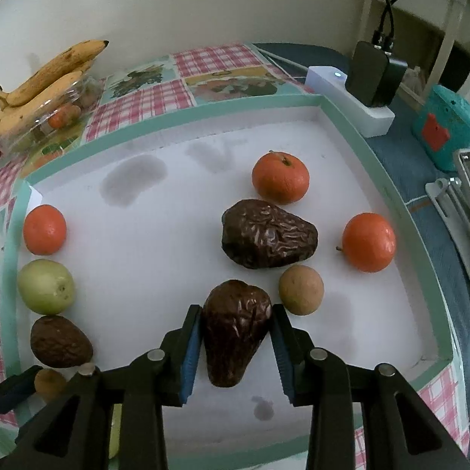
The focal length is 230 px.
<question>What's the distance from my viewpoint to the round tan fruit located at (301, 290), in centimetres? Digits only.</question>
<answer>11.1</answer>
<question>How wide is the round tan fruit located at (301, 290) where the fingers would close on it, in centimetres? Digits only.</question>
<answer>2.4</answer>
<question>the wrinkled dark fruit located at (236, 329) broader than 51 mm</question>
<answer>no</answer>
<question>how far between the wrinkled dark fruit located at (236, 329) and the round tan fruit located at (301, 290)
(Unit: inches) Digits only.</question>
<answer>1.5</answer>
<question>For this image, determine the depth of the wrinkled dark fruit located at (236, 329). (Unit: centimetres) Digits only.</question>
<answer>9.9</answer>
